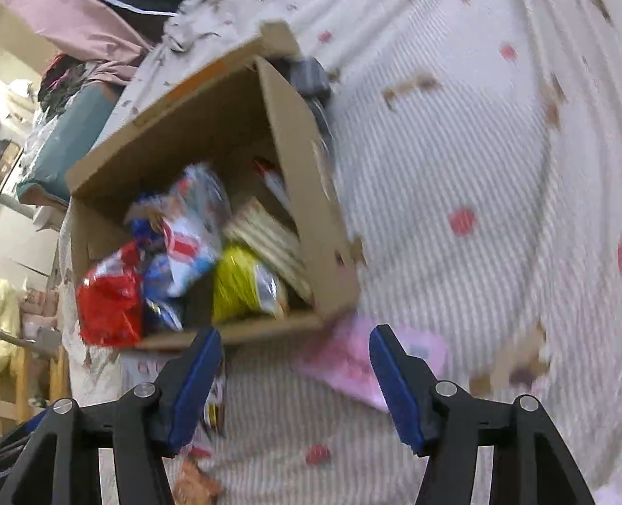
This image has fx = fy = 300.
1. Check if point [314, 500] is closer to camera than point [471, 176].
Yes.
2. Give me the depth of the pink packet at [346, 364]. [centimeters]
Its depth is about 20.7 cm.
3. Are the camera and point [363, 139] separated by more than 20 cm?
Yes.
4. Could you estimate how far point [42, 297] is from the camera, in centimeters?
Around 156.3 cm.
5. What's nearer the camera in this picture, point [46, 292] or point [53, 269]?
Closer: point [46, 292]
6. From where this photo was taken, how far away is point [421, 42], in centimeters?
Looks like 28.9 cm.
7. Work out how far the pink packet at [346, 364] is from point [363, 139]. [centimeters]
The distance is about 21.7 cm.
